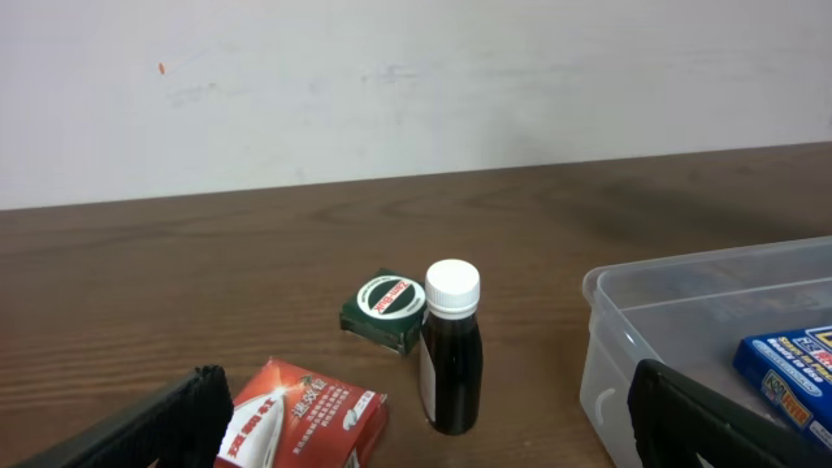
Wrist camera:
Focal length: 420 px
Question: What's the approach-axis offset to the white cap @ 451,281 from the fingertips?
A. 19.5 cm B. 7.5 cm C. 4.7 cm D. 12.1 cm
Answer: D

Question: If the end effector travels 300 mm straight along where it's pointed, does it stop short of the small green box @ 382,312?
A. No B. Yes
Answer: A

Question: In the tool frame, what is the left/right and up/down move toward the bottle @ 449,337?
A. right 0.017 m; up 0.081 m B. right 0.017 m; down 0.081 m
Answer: B

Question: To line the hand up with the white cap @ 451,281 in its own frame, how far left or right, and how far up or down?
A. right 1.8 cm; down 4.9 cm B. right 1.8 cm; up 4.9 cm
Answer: A

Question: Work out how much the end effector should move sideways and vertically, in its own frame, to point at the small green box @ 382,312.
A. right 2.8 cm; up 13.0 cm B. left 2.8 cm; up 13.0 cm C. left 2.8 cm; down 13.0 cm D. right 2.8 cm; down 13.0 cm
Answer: C

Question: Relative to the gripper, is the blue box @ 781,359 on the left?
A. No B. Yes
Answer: A

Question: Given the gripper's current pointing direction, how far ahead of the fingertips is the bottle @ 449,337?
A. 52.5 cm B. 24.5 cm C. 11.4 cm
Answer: C

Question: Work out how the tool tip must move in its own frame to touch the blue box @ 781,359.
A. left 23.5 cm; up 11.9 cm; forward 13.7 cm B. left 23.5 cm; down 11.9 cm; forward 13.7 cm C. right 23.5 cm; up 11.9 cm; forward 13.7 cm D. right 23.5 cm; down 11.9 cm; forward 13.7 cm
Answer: D

